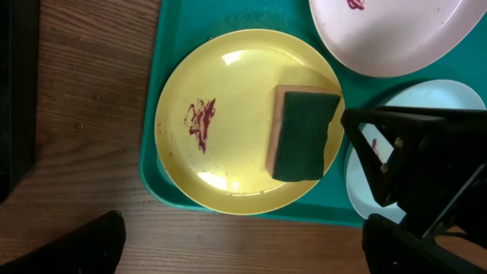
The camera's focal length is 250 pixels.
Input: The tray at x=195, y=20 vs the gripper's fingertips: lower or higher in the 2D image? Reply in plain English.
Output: In the 2D image, the tray at x=195, y=20 appears higher than the gripper's fingertips.
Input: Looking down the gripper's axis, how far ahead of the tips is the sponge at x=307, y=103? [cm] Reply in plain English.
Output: The sponge lies ahead of the gripper tips, along the gripper axis, by 14.5 cm.
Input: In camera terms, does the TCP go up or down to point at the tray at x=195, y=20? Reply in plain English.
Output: For the fingers to point right at the tray, the wrist-cam view says move up.
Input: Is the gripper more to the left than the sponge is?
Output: Yes.
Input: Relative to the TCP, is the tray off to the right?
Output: No.
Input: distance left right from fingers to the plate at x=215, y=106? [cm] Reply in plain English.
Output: In the left-right direction, the plate at x=215, y=106 is displaced from the claw by 2.7 cm left.
